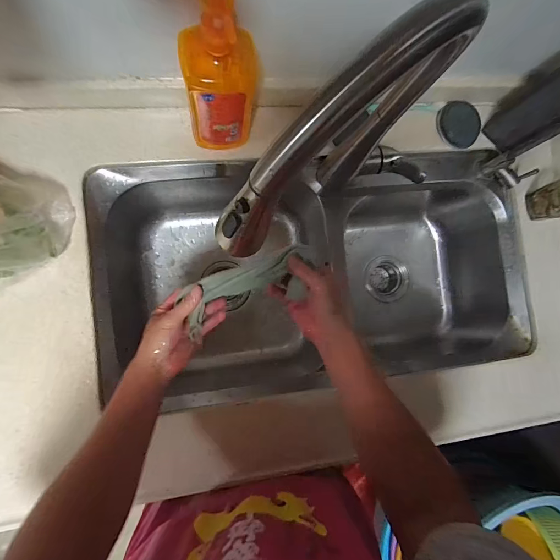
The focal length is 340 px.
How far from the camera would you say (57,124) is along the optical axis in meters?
0.509

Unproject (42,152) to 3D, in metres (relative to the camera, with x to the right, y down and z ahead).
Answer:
(-0.357, -0.192, 0.506)

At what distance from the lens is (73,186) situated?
0.516 m

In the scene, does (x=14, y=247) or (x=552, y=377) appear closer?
(x=14, y=247)

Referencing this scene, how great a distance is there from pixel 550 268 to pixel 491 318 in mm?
143

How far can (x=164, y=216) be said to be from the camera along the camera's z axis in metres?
0.738

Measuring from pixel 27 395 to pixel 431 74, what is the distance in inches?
25.53

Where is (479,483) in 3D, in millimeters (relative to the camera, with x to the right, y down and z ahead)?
(542, 554, 914)

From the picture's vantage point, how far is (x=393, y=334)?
2.729ft

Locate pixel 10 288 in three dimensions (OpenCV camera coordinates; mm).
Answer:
(-390, 12, 487)

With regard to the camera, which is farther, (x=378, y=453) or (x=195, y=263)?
(x=195, y=263)

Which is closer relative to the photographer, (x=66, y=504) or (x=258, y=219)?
(x=258, y=219)

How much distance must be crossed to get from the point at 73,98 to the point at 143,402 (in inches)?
17.78

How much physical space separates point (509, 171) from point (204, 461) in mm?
743

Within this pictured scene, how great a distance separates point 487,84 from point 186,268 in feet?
2.295

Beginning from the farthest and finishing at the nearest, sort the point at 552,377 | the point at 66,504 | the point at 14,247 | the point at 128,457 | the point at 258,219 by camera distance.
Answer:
the point at 552,377 > the point at 14,247 > the point at 128,457 > the point at 66,504 > the point at 258,219

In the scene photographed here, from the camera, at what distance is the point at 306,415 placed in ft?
1.724

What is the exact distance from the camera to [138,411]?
0.410 meters

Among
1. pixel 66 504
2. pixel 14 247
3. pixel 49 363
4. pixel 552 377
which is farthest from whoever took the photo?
pixel 552 377

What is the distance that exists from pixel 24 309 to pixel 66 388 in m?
0.131

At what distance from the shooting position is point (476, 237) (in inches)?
28.16

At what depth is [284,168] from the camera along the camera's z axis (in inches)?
9.04

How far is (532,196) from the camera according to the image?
640mm
